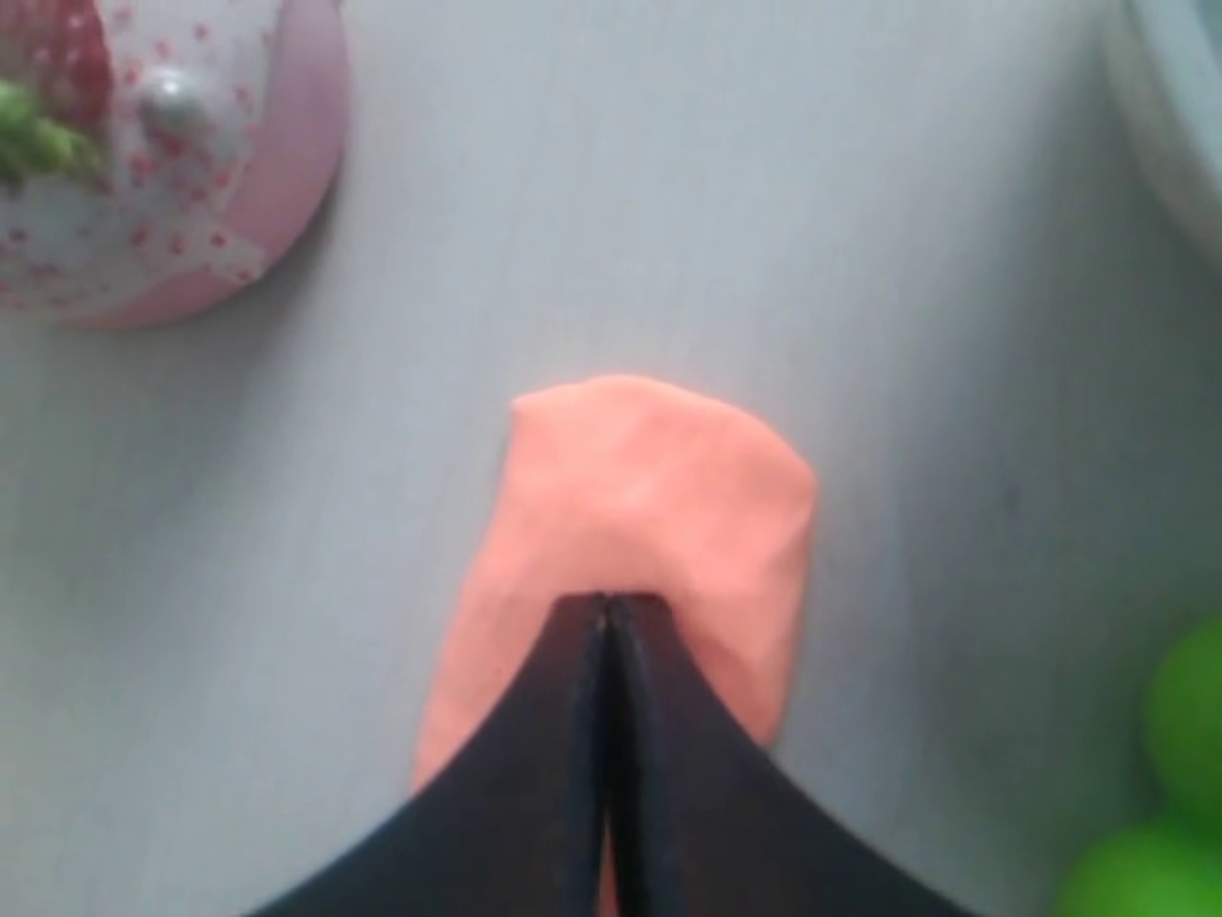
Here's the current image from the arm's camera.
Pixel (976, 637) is 0.000 metres above the table.
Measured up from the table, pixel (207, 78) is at 0.035 metres.
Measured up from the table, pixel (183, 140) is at 0.035 metres.
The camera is 0.129 metres above the table.
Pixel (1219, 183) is 0.053 metres above the table.
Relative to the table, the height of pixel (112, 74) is 0.041 metres.
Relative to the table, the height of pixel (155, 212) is 0.032 metres.
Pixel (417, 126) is 0.000 metres above the table.
